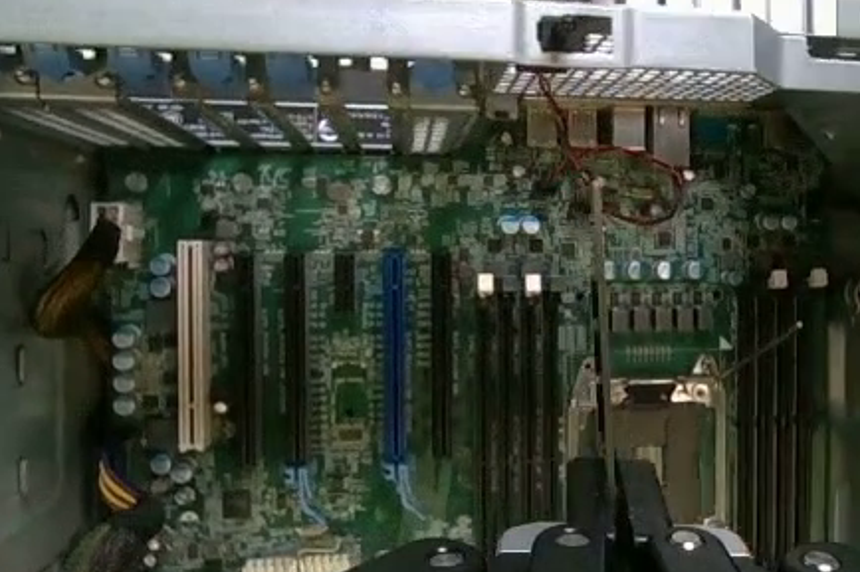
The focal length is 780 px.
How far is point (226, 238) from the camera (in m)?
0.330
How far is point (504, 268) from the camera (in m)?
0.354
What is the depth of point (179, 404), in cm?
32.4
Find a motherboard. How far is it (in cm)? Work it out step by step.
Position in the image: (355, 335)
Opposite edges: (109, 401), (735, 354)
Size in the image = sqrt((735 - 109)**2 + (401 - 354)**2) = 628 px
Physical size ~ 27.6 cm
Depth = focal length * physical size / size in the image = 780 * 27.6 / 628 = 34.3 cm
